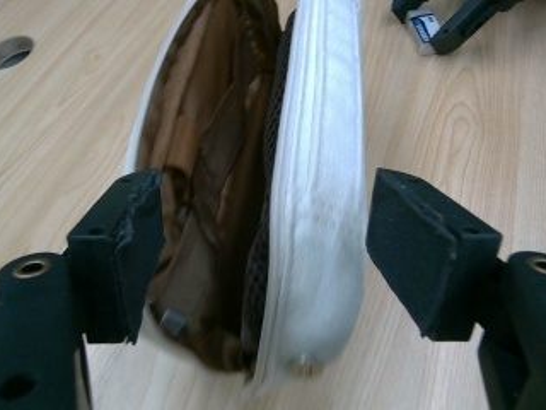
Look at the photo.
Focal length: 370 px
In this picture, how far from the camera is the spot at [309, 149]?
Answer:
12.0 cm
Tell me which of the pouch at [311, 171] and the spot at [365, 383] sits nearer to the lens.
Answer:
the pouch at [311, 171]
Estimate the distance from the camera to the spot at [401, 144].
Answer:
25.0 cm
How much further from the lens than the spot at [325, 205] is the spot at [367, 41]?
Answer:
20.7 cm
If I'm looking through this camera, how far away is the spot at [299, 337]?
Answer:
10.8 cm
